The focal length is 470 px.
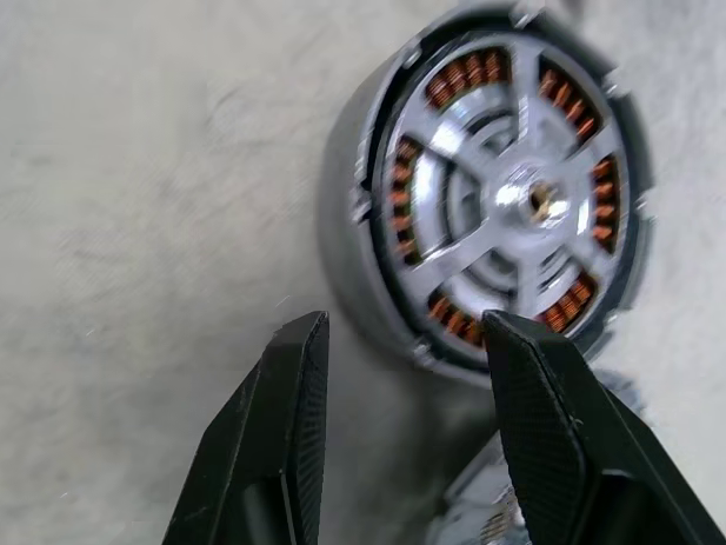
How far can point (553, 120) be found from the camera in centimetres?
12.5

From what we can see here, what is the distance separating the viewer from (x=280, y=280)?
112mm

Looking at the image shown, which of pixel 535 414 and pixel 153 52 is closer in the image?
pixel 535 414

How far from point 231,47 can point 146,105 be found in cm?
2.3

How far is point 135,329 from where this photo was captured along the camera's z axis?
98 millimetres

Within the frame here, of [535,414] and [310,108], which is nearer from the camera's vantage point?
[535,414]

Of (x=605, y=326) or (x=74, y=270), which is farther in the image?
(x=605, y=326)

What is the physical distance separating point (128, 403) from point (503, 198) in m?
0.10

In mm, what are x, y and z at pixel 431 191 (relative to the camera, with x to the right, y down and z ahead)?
(17, -20, 114)

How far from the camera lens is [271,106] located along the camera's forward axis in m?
0.11

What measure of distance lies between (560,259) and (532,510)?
72mm

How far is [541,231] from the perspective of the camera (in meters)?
0.12

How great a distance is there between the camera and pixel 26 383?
0.293 feet

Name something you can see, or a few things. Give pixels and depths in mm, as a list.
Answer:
- spoked rotor [532,201]: 119 mm

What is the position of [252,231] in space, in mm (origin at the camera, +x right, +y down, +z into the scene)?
(-26, -10, 109)

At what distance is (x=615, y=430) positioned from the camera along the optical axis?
0.06 metres

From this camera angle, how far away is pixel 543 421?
69 millimetres
